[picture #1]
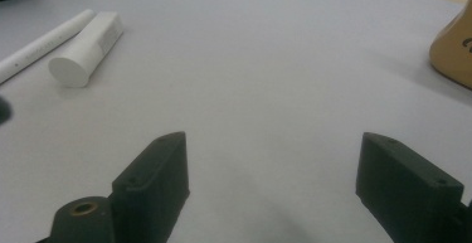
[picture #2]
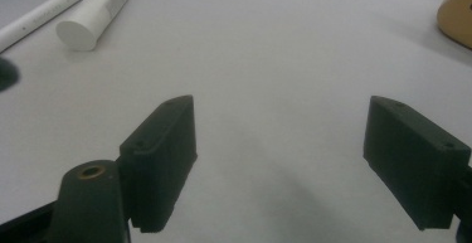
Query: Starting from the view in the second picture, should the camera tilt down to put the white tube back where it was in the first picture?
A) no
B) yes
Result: A)
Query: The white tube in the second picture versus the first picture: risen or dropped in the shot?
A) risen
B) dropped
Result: A)
